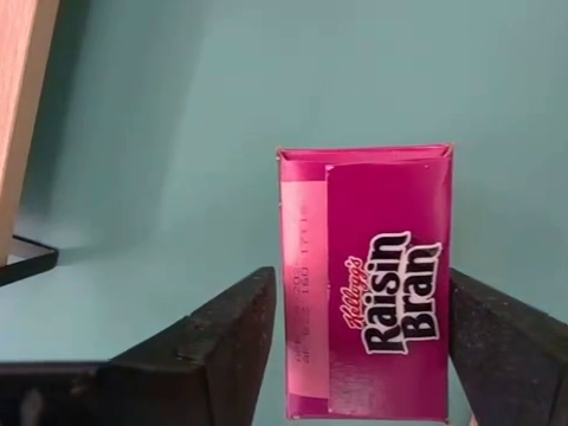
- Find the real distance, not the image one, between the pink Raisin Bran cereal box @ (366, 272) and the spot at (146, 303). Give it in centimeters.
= 18.2
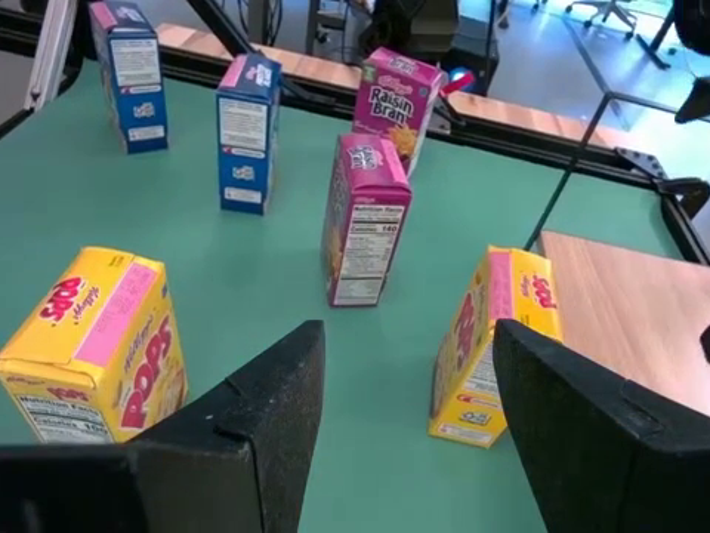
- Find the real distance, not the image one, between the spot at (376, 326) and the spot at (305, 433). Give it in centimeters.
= 30.6
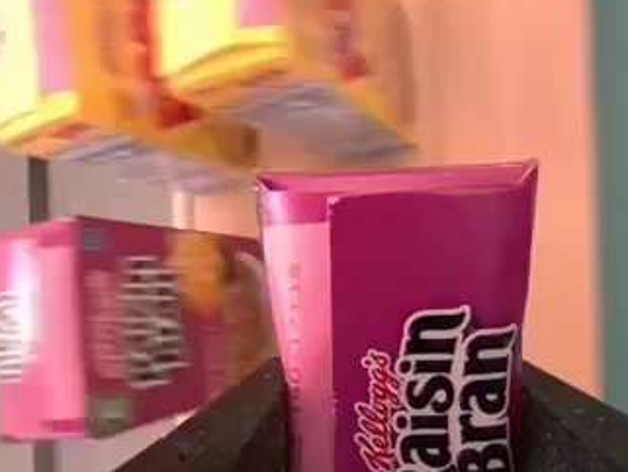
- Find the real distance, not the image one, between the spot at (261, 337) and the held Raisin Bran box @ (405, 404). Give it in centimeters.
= 21.3
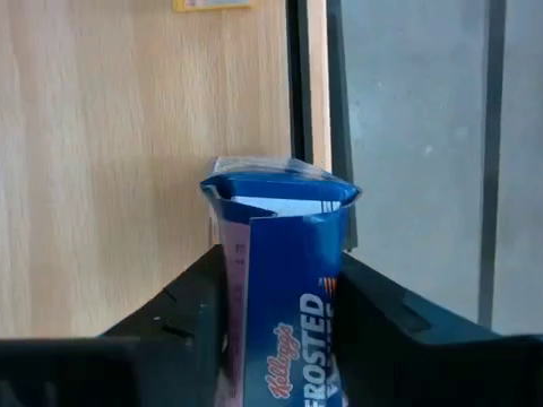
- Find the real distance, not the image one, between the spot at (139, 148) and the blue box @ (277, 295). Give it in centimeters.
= 13.8
